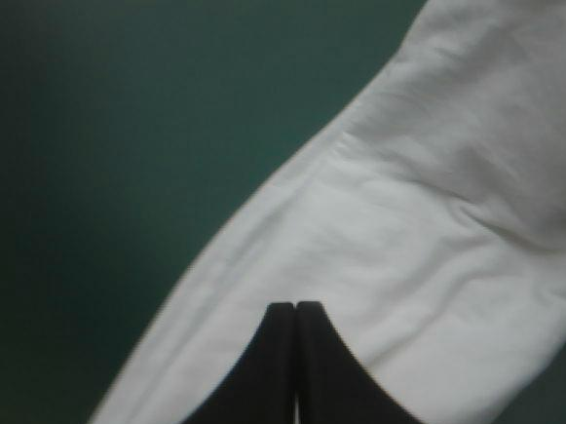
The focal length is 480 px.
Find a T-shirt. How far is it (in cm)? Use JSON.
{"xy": [423, 224], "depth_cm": 26.2}
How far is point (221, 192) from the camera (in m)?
0.286
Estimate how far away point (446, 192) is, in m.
0.265
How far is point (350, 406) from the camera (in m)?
0.073
